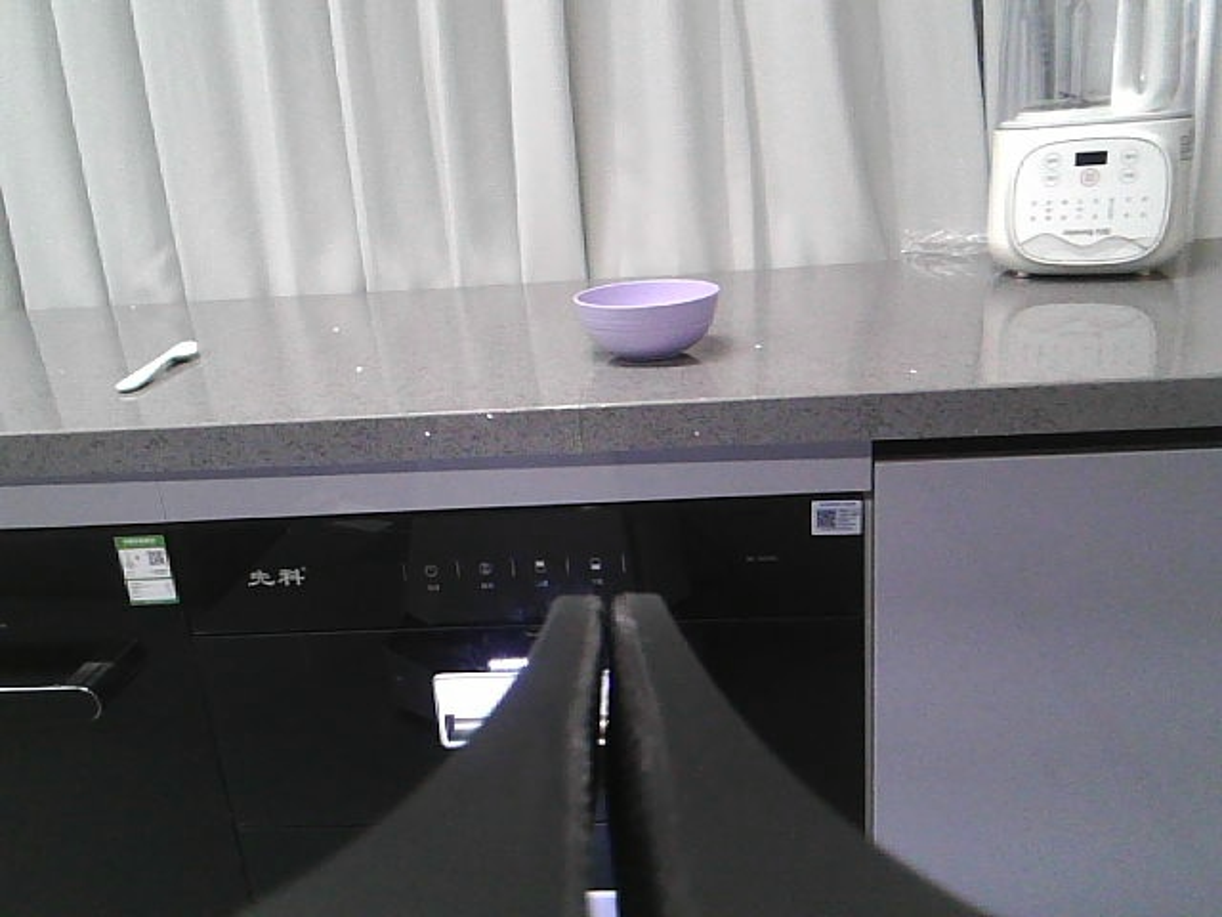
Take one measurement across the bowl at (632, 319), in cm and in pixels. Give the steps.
Physical size ≈ 11.3 cm
Edge pixels: (581, 319), (711, 319)
Size in pixels = 711 − 581 = 130 px
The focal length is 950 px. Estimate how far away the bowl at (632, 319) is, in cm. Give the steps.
Distance = focal length × physical size ÷ size in pixels = 950 × 11.3 ÷ 130 = 82.6 cm
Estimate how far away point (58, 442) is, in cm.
77.7
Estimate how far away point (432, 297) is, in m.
1.295
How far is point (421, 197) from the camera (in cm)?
133.9
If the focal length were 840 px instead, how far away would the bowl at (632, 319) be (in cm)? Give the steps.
Distance = focal length × physical size ÷ size in pixels = 840 × 11.3 ÷ 130 = 73.0 cm
